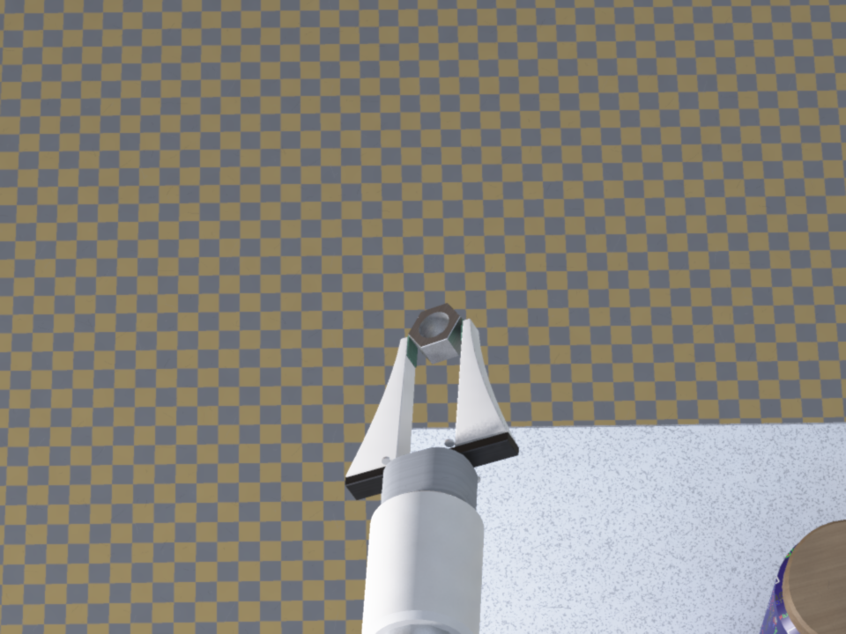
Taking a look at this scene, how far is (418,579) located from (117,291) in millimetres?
1325

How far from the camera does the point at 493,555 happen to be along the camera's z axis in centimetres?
191.3

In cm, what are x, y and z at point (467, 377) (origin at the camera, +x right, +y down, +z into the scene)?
(2.2, 3.0, 161.3)

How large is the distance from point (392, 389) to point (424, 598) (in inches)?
6.35

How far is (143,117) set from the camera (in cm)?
287.4

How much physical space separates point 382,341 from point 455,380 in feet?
0.237

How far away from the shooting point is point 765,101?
2.890m

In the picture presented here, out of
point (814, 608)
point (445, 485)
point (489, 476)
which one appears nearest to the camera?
point (445, 485)

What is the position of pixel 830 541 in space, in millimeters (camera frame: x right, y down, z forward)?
(224, 124, 1792)

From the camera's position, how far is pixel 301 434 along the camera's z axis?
274.4cm

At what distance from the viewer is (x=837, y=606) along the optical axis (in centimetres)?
177.5

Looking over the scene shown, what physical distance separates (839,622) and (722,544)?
158 mm

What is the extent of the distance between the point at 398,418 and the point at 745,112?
52.17 inches

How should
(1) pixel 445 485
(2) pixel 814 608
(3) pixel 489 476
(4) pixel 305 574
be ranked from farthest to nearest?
(4) pixel 305 574 → (3) pixel 489 476 → (2) pixel 814 608 → (1) pixel 445 485

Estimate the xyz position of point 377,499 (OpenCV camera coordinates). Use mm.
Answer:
(-38, 152, 2719)

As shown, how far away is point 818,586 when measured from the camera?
1780 mm

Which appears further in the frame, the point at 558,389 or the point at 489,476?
the point at 558,389

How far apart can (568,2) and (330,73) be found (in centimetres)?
22.7

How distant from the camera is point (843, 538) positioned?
1.793 metres

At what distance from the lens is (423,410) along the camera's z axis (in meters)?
2.755

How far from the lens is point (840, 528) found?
1.795 metres

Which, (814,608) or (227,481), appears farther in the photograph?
(227,481)

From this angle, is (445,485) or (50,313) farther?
(50,313)
